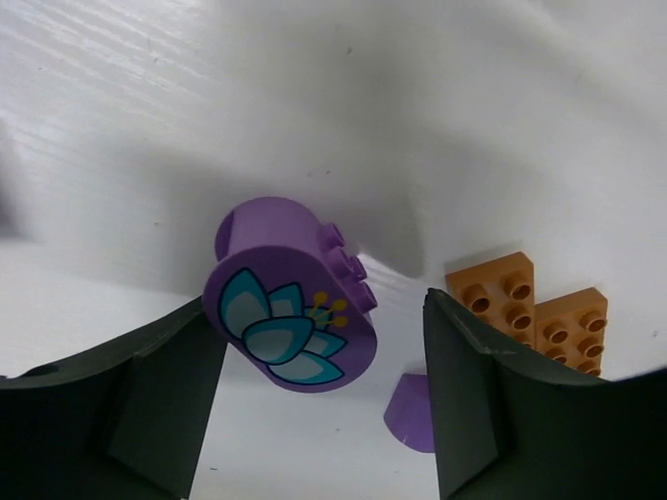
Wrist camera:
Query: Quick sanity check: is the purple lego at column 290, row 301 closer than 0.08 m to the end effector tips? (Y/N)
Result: Y
